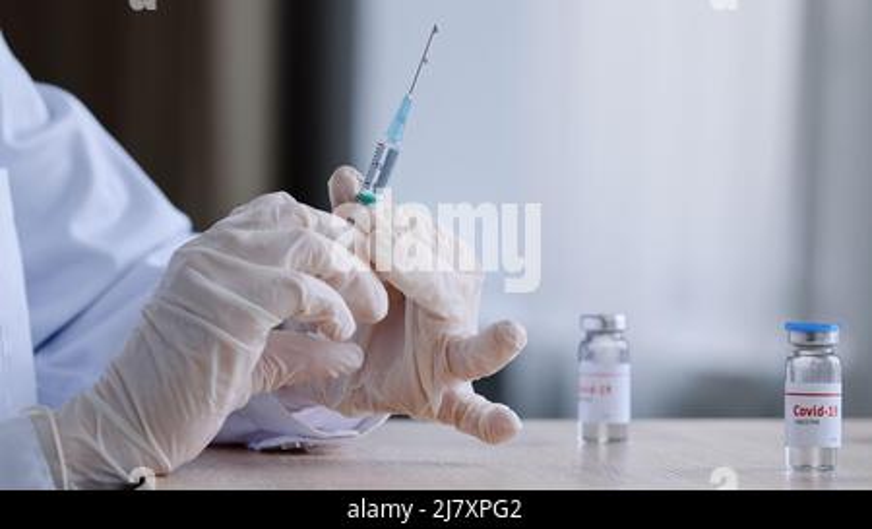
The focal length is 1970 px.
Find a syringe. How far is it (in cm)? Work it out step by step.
Pixel: (392, 140)
Edge pixels: (365, 204), (436, 26)
Apparent span = √((436 − 365)² + (204 − 26)²) = 192 px
Physical span ≈ 8.3 cm
Depth = focal length × physical span / apparent span = 1970 × 8.3 / 192 = 85.2 cm
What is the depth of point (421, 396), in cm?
85.9
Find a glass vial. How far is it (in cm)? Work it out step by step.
Pixel: (812, 398)
Edge pixels: (812, 324), (812, 471)
Apparent span = 471 − 324 = 147 px
Physical span ≈ 6.3 cm
Depth = focal length × physical span / apparent span = 1970 × 6.3 / 147 = 84.4 cm
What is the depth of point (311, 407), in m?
0.913
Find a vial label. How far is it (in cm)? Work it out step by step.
Pixel: (812, 415)
Edge pixels: (810, 384), (816, 446)
Apparent span = √((816 − 810)² + (446 − 384)²) = 62 px
Physical span ≈ 2.6 cm
Depth = focal length × physical span / apparent span = 1970 × 2.6 / 62 = 82.6 cm
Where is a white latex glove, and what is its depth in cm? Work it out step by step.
Pixel: (223, 338)
Edge pixels: (68, 473), (343, 225)
Apparent span = √((343 − 68)² + (473 − 225)²) = 370 px
Physical span ≈ 14.8 cm
Depth = focal length × physical span / apparent span = 1970 × 14.8 / 370 = 78.8 cm
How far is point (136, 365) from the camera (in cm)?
79.4
